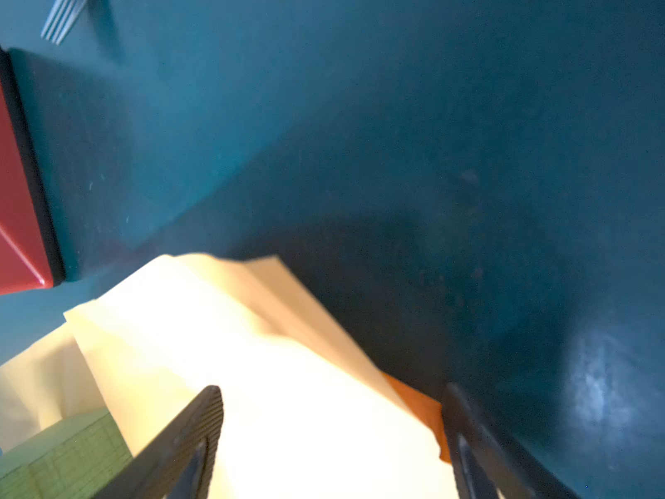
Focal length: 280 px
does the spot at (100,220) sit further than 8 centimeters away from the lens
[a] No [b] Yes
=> b
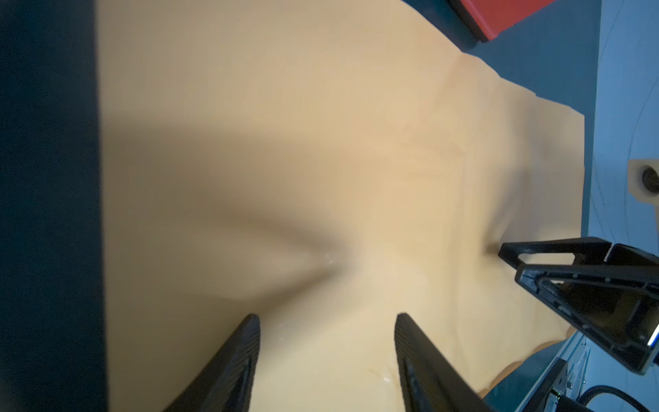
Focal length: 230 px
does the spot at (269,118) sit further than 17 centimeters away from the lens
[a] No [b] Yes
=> a
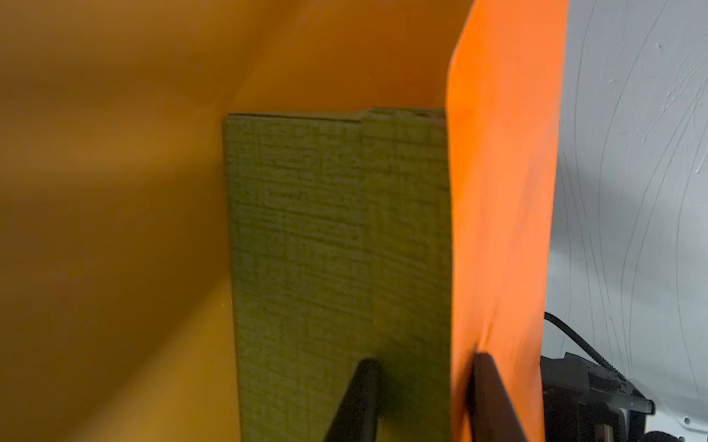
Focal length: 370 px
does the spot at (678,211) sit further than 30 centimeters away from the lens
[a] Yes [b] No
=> a
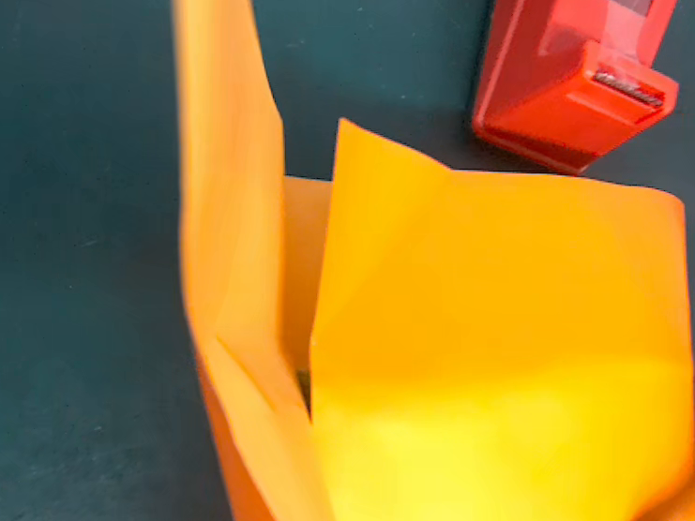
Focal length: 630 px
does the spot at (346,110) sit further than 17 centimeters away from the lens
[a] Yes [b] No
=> a
